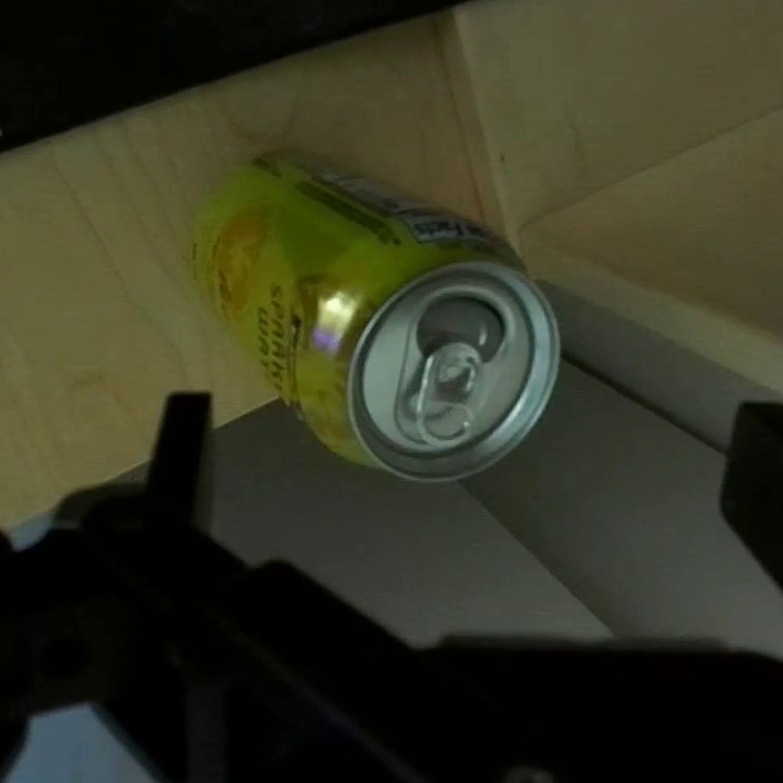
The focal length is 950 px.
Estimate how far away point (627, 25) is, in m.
0.33
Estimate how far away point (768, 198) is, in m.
0.31
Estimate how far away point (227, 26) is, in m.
0.28
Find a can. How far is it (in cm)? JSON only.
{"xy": [381, 302], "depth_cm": 21.3}
